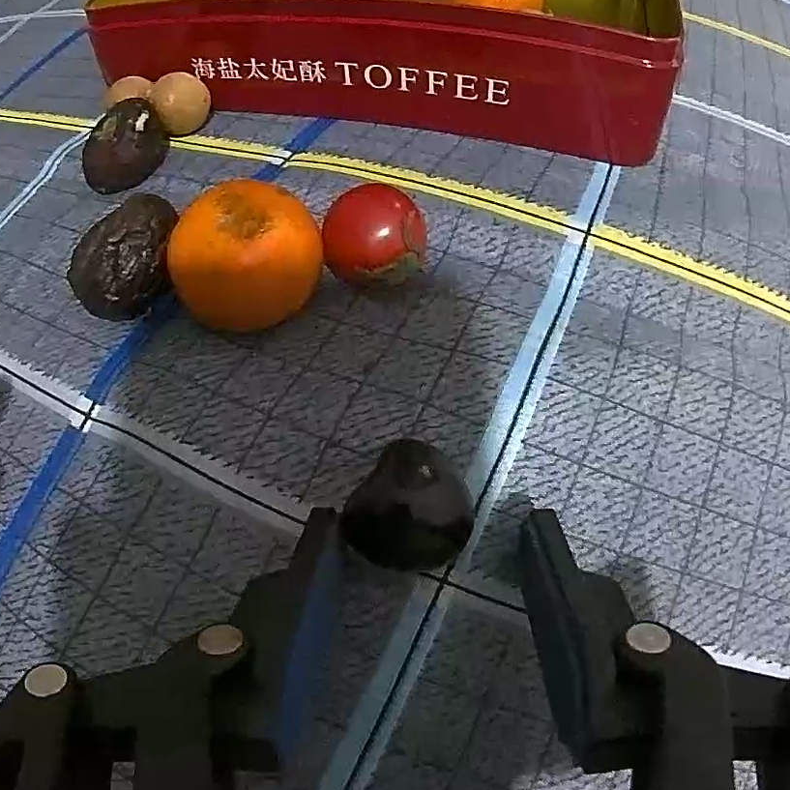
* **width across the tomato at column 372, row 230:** 2.7 centimeters
